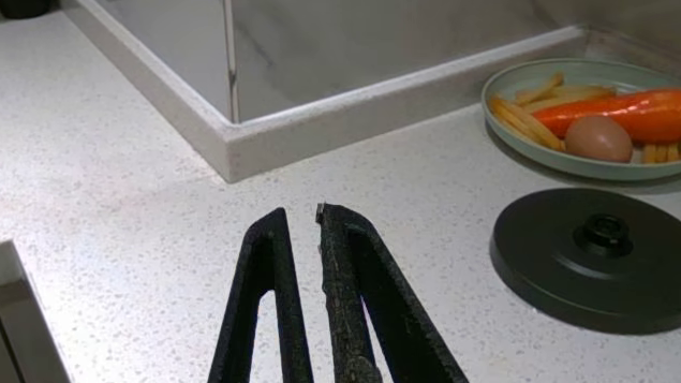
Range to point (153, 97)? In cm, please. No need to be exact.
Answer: 66
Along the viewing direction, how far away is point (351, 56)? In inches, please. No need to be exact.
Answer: 23
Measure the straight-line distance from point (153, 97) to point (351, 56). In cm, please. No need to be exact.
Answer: 20
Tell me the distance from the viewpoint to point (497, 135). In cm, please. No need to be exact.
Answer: 63
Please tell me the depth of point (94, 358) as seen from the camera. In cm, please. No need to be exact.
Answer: 39
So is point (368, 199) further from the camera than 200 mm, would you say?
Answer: Yep.
